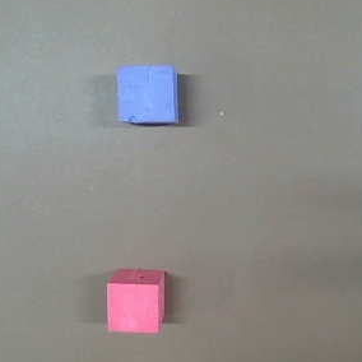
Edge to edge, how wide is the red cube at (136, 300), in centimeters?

6.8 cm

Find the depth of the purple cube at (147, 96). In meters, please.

0.534 m

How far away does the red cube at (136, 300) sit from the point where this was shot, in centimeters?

57.2 cm

